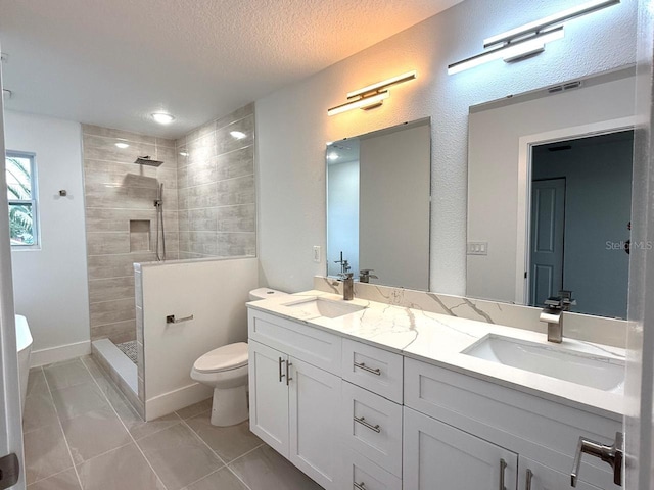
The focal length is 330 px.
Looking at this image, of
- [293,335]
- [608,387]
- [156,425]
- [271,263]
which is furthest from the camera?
[271,263]

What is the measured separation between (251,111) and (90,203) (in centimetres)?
210

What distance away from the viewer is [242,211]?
10.2 feet

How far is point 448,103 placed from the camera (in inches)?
66.9

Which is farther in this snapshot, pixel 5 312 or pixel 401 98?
pixel 401 98

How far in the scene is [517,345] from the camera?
135 cm

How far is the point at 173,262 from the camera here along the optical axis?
245cm

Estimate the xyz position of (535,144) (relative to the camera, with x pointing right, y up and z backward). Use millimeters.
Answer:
(909, 438, -1417)

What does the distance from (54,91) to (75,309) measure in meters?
2.15

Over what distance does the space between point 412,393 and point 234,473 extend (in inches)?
50.6

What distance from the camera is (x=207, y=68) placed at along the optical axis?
7.53 ft

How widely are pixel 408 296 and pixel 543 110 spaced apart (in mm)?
1100

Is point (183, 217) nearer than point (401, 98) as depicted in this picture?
No

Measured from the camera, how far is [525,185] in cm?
144

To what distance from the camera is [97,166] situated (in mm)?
3545

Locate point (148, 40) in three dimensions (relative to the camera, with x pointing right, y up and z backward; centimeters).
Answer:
(-106, 122, -194)

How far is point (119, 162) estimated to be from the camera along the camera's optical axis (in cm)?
370

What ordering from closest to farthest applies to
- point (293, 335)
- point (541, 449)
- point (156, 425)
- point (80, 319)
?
point (541, 449) < point (293, 335) < point (156, 425) < point (80, 319)

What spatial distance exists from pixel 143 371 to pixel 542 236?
2.63 m

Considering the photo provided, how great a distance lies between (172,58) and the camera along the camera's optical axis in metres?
2.15

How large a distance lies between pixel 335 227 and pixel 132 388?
6.76 ft

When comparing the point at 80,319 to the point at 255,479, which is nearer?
the point at 255,479

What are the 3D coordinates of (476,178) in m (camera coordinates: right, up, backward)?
(0.73, 0.33, -1.60)
